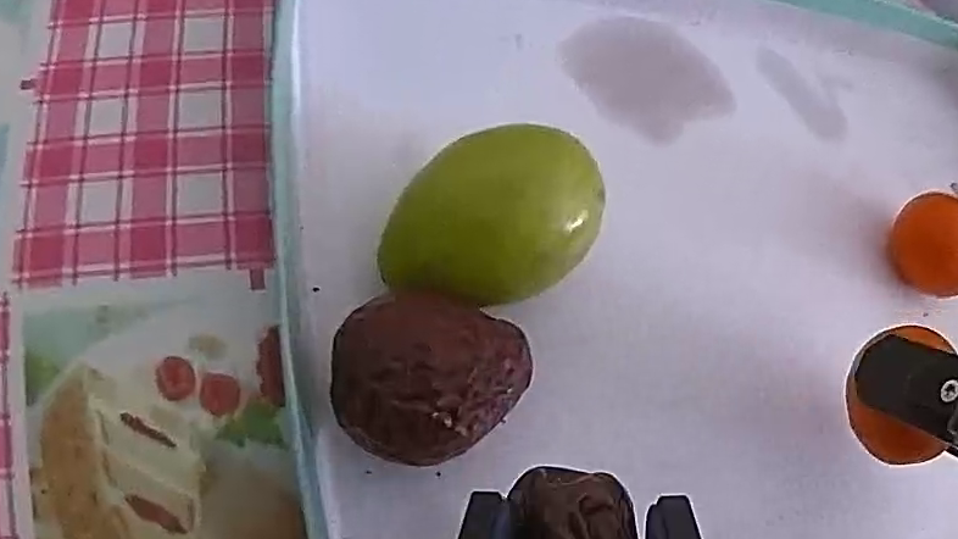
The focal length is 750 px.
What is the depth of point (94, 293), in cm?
14.5
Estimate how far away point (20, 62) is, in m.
0.155
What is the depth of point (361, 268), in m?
0.169
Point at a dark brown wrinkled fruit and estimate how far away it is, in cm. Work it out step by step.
Location: (424, 370)
Edges: (333, 350), (509, 409)
Span in the image = sqrt((509 - 333)^2 + (409 - 350)^2) = 186 px
Actual span: about 3.7 cm
Distance from the camera = focal length * actual span / span in the image = 750 * 3.7 / 186 = 14.9 cm
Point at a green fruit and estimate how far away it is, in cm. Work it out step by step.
Location: (499, 215)
Edges: (401, 195), (597, 231)
Span in the image = sqrt((597 - 401)^2 + (231 - 195)^2) = 199 px
Actual span: about 4.3 cm
Distance from the camera = focal length * actual span / span in the image = 750 * 4.3 / 199 = 16.2 cm
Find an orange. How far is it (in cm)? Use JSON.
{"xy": [864, 418], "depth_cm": 17.9}
